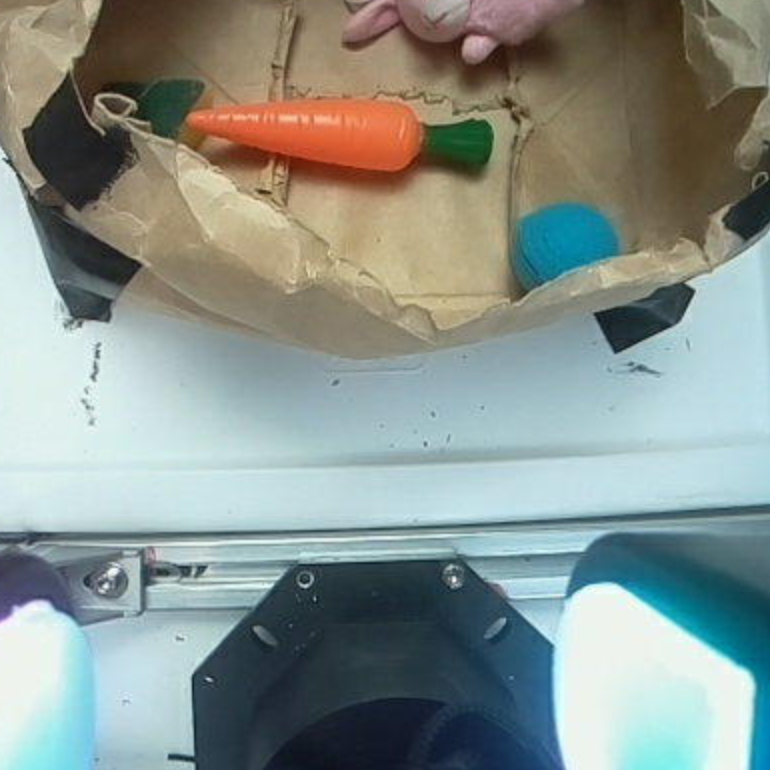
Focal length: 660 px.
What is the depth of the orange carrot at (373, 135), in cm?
27.4
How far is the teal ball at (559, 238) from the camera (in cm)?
25.7
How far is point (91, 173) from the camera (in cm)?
17.3
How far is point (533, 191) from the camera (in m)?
0.28
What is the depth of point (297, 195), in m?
0.29
